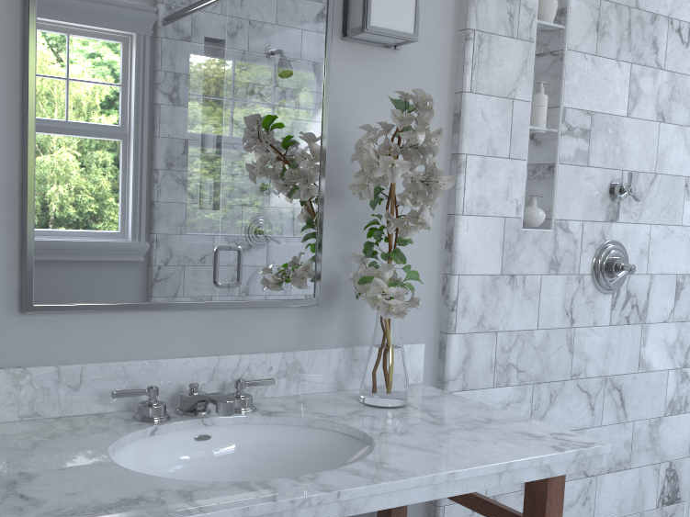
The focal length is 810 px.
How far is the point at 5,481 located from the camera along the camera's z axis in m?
1.27

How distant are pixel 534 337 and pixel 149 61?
11.3ft

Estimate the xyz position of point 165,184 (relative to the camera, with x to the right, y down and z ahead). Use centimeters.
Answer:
(-39, -16, 175)

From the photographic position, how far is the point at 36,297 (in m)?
1.62

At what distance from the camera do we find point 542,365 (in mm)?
4610

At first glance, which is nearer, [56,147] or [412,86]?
[56,147]

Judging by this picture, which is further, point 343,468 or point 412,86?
point 412,86

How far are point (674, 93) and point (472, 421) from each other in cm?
399

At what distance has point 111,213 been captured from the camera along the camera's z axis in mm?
1693

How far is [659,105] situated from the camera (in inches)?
202

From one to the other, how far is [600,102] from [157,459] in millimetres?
4308

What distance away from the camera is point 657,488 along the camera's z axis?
14.0 ft

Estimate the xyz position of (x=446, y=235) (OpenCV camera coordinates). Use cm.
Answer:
(27, -6, 223)

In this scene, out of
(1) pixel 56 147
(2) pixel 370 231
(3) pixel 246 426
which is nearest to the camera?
(1) pixel 56 147

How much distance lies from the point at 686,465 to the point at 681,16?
2820 millimetres

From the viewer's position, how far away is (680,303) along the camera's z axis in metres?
4.64

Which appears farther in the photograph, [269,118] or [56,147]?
[269,118]

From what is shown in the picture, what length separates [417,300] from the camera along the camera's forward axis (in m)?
1.77

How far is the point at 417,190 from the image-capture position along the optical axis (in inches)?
70.6

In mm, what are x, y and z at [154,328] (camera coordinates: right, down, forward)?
(-422, 155, 1791)

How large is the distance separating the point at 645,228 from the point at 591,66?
117cm

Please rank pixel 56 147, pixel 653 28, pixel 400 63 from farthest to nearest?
pixel 653 28 → pixel 400 63 → pixel 56 147

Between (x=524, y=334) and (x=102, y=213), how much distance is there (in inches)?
136
